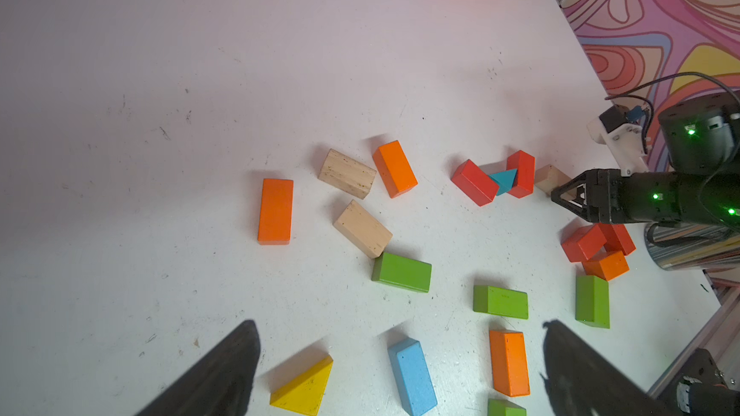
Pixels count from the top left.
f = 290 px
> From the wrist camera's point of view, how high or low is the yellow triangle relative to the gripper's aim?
Down 18.1 centimetres.
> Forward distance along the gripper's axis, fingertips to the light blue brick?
10.6 centimetres.
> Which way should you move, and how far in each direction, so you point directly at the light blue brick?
Right 1.5 centimetres, down 20.9 centimetres.
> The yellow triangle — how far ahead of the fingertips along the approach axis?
8.2 centimetres.
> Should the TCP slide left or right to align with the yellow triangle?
Left.
